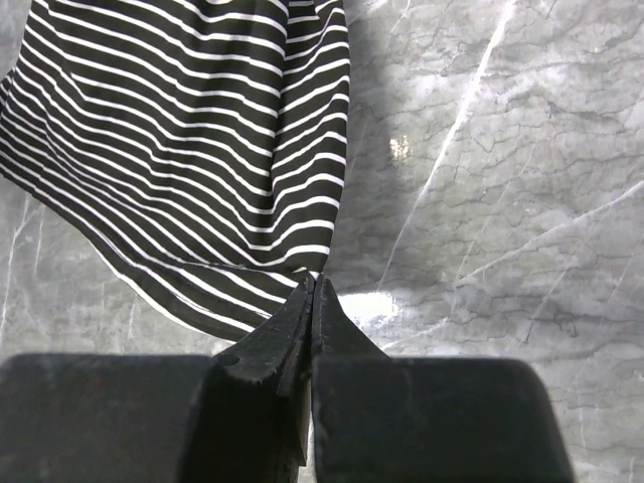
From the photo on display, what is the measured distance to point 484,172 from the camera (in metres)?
0.190

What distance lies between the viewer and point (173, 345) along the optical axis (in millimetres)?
271

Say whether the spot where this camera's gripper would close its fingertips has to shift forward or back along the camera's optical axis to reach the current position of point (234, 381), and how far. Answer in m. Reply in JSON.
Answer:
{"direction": "back", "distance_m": 0.108}

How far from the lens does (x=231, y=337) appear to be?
0.223 metres

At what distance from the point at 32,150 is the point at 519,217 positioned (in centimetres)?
32.4

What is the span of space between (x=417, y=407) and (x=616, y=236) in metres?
0.187

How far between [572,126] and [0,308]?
435 millimetres

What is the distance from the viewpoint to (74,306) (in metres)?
0.301

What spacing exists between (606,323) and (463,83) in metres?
0.130

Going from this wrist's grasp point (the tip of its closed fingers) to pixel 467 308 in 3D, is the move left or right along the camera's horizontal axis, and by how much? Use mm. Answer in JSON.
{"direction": "right", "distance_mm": 75}

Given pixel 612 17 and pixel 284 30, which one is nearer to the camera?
pixel 612 17

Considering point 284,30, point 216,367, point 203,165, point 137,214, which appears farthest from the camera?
point 137,214

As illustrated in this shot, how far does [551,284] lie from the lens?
0.185m

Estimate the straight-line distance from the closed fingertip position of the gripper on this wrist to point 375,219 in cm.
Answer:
7.5

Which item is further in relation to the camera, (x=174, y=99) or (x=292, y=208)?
(x=174, y=99)

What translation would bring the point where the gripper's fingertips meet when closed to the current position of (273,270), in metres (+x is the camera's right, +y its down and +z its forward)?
(-0.026, -0.002, 0.069)

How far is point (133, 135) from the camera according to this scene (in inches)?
9.89

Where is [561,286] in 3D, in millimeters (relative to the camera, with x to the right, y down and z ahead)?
(108, 22, 183)

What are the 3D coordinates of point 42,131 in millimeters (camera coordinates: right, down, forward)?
(-204, -77, 278)

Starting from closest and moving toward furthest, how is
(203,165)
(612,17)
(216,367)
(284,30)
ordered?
(216,367) < (612,17) < (284,30) < (203,165)

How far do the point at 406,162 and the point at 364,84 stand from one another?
0.047 m

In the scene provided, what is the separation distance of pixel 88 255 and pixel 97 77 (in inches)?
4.94

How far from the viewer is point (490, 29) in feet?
0.600

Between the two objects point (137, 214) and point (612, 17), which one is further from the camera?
point (137, 214)

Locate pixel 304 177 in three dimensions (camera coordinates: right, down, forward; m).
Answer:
(-0.013, -0.032, 0.204)

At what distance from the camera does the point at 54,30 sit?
25.9 centimetres

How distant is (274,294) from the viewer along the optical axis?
8.38 inches
